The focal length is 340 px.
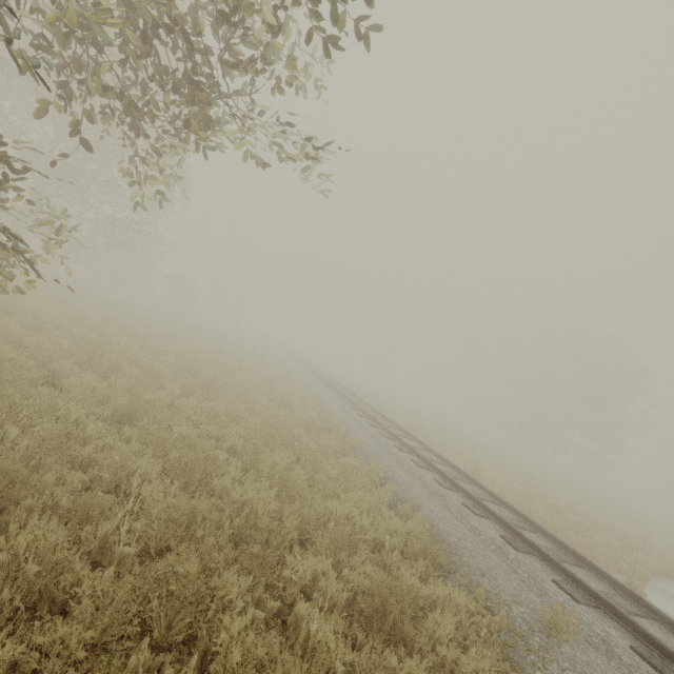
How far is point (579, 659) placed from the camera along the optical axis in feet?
14.0

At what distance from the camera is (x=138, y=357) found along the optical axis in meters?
9.96

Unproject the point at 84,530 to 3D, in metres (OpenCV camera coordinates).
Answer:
(-2.36, 1.81, 3.16)

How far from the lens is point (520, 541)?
7043mm

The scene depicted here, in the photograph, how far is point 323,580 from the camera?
4.13 meters

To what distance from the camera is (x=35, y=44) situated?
4.04m

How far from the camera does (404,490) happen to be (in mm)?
8102

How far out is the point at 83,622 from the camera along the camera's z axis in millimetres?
2676

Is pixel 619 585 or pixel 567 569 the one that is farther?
pixel 619 585

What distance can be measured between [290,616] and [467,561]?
11.5ft

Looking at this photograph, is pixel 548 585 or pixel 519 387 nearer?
pixel 548 585

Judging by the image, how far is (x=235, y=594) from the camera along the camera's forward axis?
3322mm

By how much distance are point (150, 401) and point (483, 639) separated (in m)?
6.98

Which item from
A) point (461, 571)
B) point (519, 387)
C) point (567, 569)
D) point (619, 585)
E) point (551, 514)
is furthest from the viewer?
point (519, 387)

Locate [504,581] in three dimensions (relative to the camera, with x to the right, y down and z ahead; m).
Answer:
(2.75, 4.01, 5.52)

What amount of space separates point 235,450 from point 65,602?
426 cm

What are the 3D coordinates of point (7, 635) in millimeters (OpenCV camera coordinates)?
(-2497, 2265, 2557)

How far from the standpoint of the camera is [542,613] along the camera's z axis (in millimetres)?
4633

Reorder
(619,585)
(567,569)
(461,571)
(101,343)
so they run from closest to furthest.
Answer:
(461,571), (567,569), (619,585), (101,343)

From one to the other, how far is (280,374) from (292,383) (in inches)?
106

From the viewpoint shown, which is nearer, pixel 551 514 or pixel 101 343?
pixel 101 343

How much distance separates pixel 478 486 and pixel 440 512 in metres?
3.59
